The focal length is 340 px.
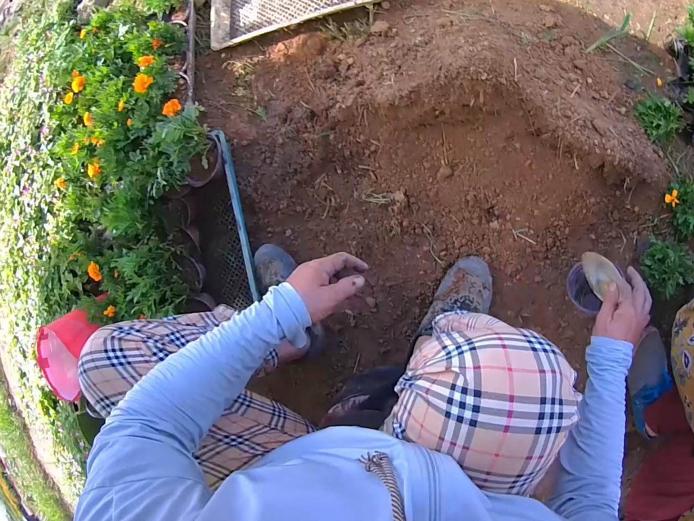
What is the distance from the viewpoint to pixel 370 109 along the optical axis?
0.52 meters

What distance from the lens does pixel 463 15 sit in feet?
1.51

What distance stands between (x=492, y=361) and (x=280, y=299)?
0.23 m

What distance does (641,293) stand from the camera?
337 millimetres

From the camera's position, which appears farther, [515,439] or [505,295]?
[505,295]

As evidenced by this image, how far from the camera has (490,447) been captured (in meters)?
0.18

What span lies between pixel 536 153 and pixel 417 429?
46.0 cm

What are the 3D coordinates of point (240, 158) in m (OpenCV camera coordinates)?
(-0.235, -0.224, 0.708)

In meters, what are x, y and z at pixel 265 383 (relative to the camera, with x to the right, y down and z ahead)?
(-0.192, 0.286, 0.749)

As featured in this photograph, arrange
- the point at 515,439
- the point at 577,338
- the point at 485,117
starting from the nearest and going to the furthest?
the point at 515,439, the point at 485,117, the point at 577,338

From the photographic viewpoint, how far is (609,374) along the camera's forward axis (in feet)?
1.07

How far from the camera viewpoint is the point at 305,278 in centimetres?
37.8

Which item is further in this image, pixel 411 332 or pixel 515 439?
pixel 411 332

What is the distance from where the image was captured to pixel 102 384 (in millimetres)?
308

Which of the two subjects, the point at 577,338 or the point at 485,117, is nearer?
the point at 485,117

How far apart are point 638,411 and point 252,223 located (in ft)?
3.03

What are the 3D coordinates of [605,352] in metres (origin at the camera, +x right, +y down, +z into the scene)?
(0.331, 0.117, 0.337)

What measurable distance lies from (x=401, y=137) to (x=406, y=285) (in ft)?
0.87

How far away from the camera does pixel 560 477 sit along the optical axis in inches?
12.35

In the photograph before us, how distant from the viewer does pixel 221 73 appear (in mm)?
682

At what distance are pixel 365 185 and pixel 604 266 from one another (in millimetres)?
429

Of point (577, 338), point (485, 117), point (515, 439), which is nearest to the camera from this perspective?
point (515, 439)

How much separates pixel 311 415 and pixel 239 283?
35.1cm
